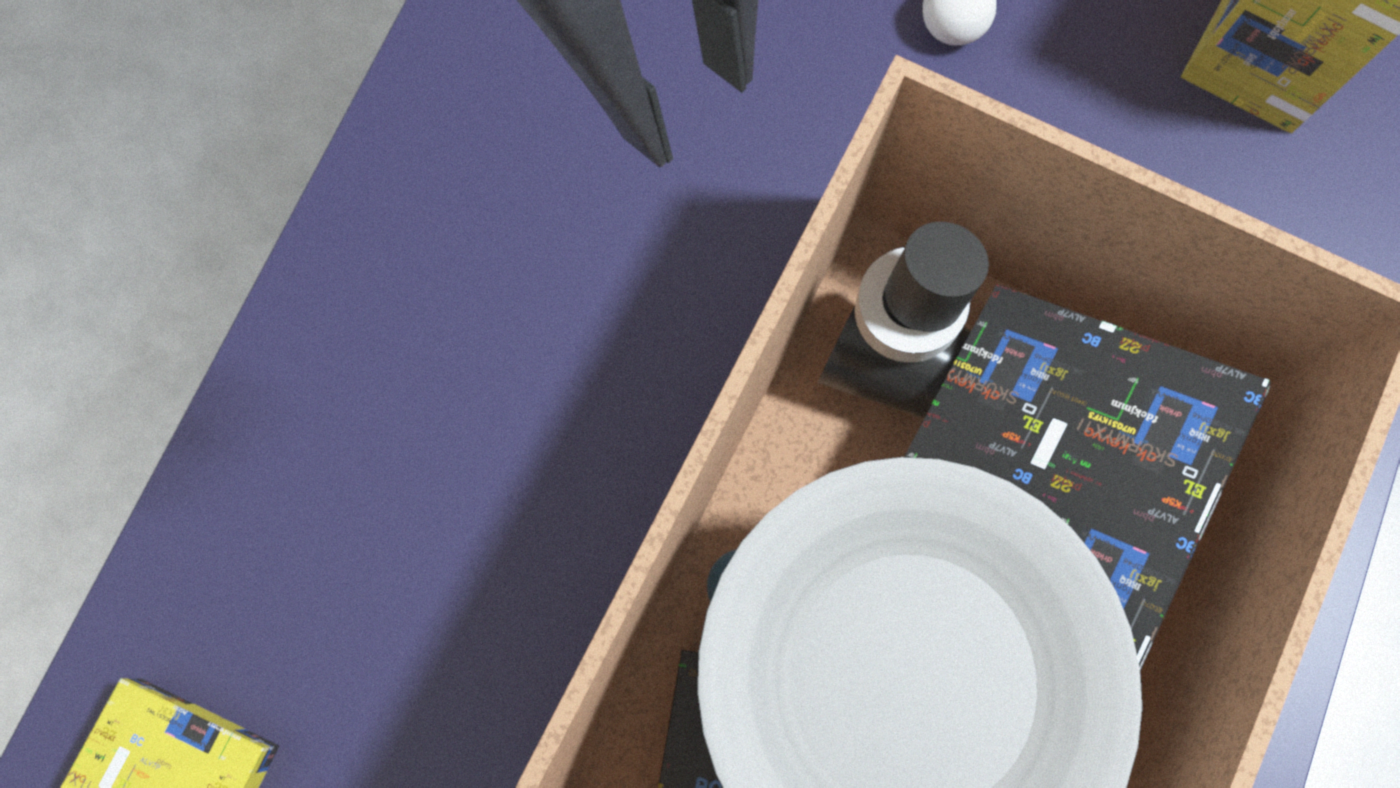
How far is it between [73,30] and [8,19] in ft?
0.284

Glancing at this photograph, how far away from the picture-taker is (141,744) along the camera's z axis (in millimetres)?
623

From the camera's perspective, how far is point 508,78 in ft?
2.430

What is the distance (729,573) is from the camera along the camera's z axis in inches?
20.85

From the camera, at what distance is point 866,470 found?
0.547 metres

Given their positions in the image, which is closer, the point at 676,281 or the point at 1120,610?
the point at 1120,610

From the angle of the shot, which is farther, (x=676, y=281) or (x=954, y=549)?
(x=676, y=281)

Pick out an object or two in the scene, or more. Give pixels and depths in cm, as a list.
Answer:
- cylinder (936, 276): 56.9 cm

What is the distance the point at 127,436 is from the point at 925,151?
1.158 meters

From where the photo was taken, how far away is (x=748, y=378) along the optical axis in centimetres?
52.4

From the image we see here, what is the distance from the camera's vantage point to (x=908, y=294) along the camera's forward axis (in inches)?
22.84

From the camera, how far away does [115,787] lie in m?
0.618

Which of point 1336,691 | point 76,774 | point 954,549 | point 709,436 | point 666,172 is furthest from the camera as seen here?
point 1336,691

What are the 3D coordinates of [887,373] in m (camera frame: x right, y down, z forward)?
(0.098, -0.011, 0.637)

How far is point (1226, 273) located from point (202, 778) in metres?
0.563

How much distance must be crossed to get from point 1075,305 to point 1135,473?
0.144 metres

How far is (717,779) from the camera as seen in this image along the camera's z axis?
0.617 m

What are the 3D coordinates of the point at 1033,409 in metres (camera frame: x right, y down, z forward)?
(0.165, 0.008, 0.603)
